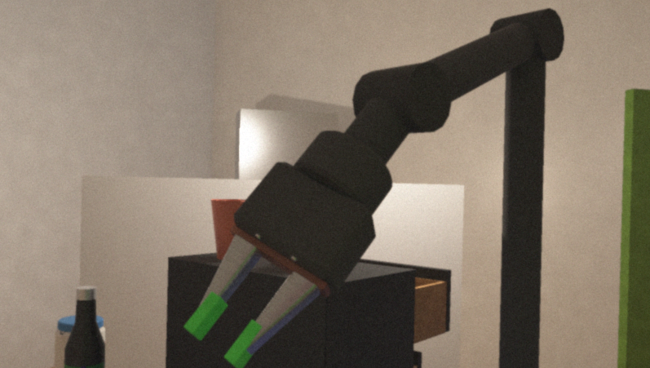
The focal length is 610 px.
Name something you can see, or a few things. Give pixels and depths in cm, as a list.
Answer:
- bottle (85, 341): 93.1 cm

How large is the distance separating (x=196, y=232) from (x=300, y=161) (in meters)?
1.12

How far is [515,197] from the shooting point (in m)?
0.68

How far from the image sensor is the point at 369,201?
18.16 inches

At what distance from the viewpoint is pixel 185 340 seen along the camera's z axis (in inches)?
38.69

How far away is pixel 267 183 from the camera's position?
0.47m

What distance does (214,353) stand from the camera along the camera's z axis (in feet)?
3.07

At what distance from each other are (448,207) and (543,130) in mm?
1034

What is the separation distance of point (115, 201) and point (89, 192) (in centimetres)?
6.5

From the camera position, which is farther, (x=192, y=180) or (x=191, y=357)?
(x=192, y=180)

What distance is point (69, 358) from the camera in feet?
3.04

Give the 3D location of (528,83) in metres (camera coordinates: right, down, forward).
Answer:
(0.226, -0.112, 0.675)

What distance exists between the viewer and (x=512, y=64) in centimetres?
63.3

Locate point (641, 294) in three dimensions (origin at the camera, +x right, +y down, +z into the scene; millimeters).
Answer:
(1131, 394, 2160)

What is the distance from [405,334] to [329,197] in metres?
0.54

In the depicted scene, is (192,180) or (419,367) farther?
(192,180)

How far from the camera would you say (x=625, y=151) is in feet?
7.14

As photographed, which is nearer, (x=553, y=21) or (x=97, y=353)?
(x=553, y=21)
